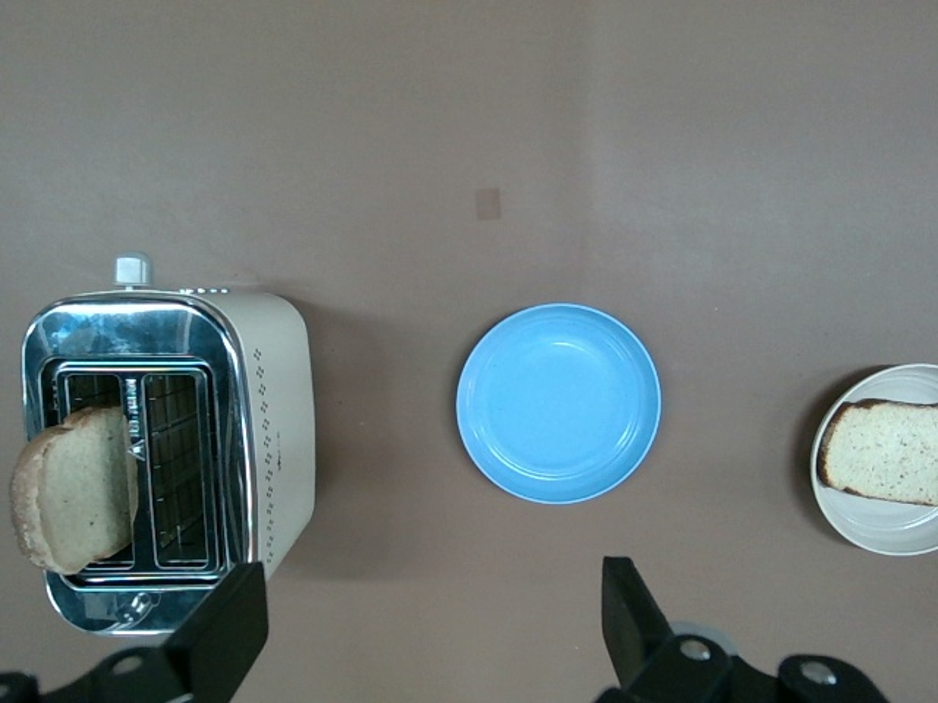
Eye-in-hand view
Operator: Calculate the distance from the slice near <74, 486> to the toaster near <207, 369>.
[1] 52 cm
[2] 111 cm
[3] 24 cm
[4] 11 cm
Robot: [4] 11 cm
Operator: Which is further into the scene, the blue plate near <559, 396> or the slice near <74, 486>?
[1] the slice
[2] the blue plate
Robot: [2] the blue plate
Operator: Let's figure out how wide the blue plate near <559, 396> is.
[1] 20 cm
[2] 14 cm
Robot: [1] 20 cm
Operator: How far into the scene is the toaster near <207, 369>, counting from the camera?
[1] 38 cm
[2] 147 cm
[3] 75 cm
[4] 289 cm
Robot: [1] 38 cm
